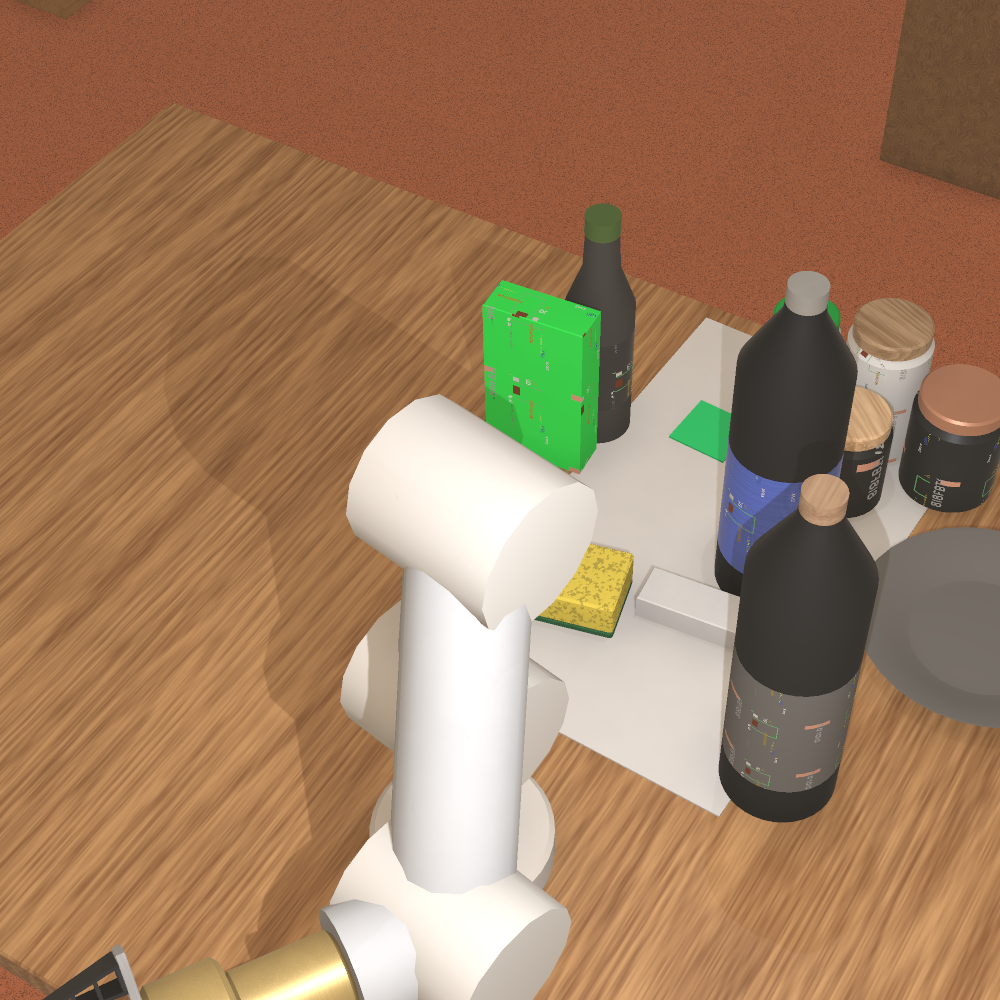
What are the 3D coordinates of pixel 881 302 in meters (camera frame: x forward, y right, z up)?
(1.508, 0.319, 0.165)

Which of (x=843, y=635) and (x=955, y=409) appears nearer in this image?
(x=843, y=635)

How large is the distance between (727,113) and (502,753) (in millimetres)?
2582

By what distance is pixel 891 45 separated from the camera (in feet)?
11.784

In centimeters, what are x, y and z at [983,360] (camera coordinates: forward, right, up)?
(296.8, 79.7, 23.0)

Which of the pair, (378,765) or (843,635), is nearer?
(843,635)

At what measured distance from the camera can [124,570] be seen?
1.505 meters

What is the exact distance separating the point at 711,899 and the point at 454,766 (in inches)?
12.64

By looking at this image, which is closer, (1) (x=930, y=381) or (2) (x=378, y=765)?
(2) (x=378, y=765)

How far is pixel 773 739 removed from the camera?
4.115 ft

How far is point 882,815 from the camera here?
1331mm

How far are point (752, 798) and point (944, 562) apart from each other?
29.7 centimetres

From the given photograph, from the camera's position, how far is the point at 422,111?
346.7 cm

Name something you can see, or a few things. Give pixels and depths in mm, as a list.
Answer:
- bottle (797,657): 1183 mm
- jar (953,439): 1465 mm

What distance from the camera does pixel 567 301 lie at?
1.479 m

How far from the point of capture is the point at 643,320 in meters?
1.706

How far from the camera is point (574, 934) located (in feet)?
4.163

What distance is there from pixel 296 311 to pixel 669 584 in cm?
49.5
